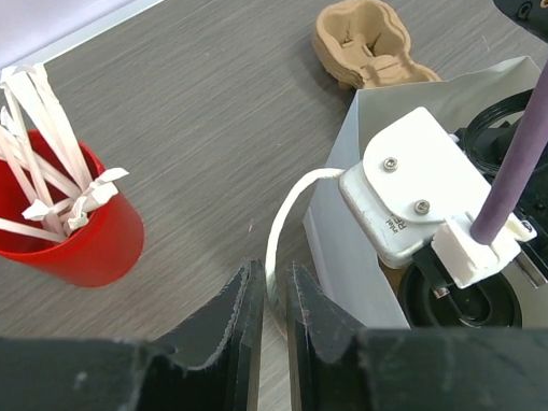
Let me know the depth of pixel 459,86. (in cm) 26.6 cm.
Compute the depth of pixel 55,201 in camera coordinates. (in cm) 39.3 cm.
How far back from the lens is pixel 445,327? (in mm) 281 mm.
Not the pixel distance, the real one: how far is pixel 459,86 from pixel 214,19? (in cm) 41.0 cm.
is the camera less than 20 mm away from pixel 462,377 No.
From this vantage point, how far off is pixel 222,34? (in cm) 57.2 cm.
